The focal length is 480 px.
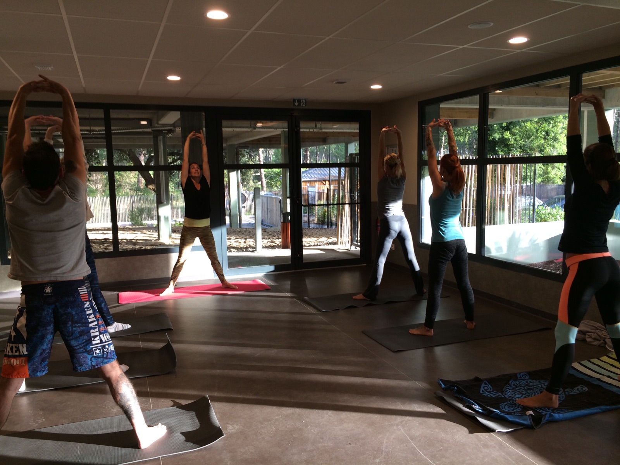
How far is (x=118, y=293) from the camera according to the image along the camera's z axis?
19.0 ft

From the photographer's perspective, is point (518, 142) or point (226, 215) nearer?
point (518, 142)

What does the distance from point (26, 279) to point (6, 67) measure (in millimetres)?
3089

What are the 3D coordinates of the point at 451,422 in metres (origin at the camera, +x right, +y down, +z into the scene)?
(0.80, 1.07, 2.72)

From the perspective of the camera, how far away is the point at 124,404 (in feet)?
7.78

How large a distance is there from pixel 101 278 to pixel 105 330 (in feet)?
13.6

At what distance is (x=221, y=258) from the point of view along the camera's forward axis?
22.0ft

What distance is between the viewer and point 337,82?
17.7 feet

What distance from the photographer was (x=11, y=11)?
2873 millimetres

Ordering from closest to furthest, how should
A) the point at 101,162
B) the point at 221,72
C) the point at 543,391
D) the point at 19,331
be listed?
the point at 19,331 < the point at 543,391 < the point at 221,72 < the point at 101,162

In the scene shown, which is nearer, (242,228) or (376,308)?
(376,308)

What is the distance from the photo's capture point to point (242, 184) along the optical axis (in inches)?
266

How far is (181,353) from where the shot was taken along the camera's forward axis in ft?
12.5

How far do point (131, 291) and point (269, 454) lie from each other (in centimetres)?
407

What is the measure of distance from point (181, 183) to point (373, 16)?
11.9ft

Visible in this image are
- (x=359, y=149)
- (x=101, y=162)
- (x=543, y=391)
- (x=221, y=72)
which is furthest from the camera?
(x=359, y=149)

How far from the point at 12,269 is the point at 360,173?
5577 millimetres

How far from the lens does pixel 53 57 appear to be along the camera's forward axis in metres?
3.98

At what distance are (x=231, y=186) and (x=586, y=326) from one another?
4.53m

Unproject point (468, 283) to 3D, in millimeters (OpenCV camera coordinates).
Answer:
(1354, 433, 4133)

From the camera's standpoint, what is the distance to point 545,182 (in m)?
4.66

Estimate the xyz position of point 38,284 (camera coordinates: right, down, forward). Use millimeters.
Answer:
(-1257, 239, 2234)

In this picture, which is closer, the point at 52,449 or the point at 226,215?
the point at 52,449
